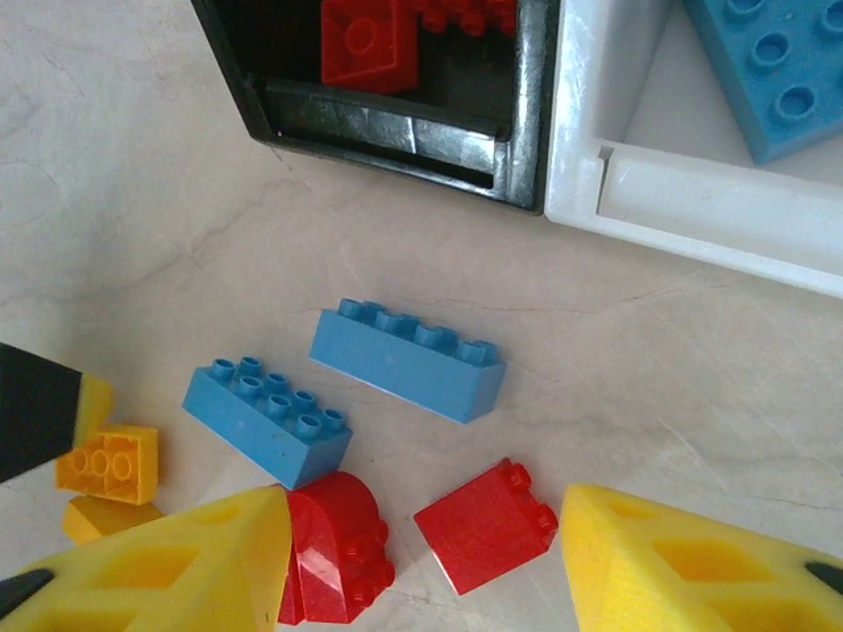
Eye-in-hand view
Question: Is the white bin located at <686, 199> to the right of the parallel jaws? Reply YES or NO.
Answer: YES

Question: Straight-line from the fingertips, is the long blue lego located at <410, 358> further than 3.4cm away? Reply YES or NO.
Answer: YES

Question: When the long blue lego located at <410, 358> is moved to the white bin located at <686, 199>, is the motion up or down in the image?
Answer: Up

